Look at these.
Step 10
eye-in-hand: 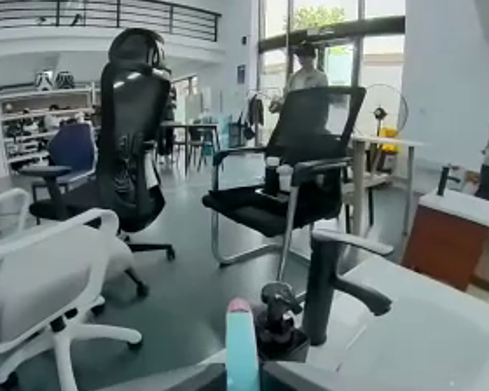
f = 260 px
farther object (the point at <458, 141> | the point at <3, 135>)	The point at <3, 135>.
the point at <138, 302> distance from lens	3.4 feet.
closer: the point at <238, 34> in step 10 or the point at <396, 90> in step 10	The point at <396, 90> in step 10.
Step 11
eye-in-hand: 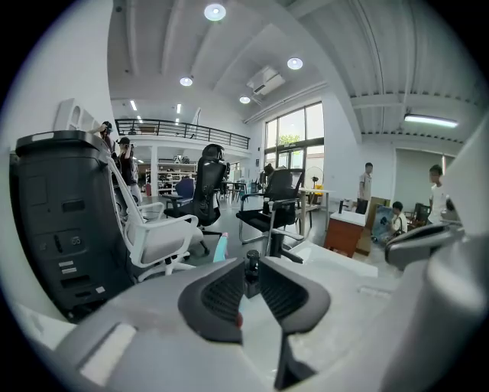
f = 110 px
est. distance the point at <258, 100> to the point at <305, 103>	7.2 feet.
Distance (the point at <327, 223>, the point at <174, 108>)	23.0 feet.
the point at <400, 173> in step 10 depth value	12.0 feet.
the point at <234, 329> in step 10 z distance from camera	0.4 feet.
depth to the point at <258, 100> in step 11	14.8 feet.
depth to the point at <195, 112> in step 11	14.9 feet.
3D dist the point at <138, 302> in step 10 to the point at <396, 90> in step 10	14.4 feet.
